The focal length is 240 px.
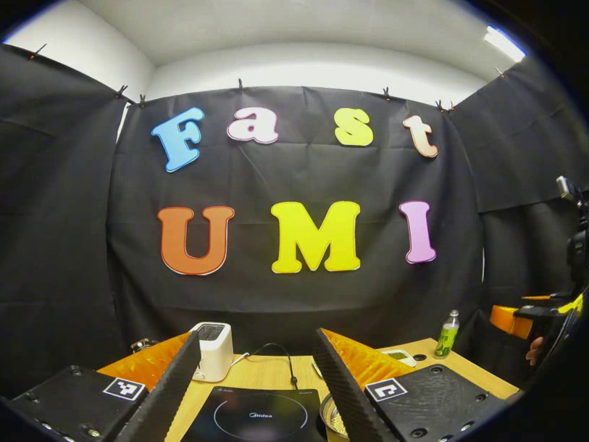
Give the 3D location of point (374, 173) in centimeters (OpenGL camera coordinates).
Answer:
(37.3, 24.7, -100.2)

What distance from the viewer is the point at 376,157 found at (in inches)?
40.01

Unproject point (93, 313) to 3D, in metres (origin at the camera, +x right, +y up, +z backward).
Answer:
(-0.800, -0.421, -0.599)

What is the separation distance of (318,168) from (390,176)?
0.345m

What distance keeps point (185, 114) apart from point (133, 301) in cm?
104.1

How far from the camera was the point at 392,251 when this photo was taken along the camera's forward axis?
0.945 meters

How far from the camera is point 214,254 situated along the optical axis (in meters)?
0.865

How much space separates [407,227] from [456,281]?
17.80 inches

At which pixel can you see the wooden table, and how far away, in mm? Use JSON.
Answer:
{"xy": [266, 371], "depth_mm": 610}

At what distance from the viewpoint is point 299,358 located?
28.01 inches

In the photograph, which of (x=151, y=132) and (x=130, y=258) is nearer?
(x=130, y=258)

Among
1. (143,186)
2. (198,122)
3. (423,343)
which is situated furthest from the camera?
(198,122)

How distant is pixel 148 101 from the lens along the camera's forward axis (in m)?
0.929

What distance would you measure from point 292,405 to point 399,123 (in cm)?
140.1

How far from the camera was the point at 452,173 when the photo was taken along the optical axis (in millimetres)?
1039

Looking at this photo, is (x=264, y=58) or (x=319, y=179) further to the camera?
(x=264, y=58)

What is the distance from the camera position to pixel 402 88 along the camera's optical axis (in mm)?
1155

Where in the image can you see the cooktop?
[255,429]

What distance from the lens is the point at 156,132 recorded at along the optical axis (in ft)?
2.965

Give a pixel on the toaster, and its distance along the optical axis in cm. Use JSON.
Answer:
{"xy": [214, 350], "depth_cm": 49.8}
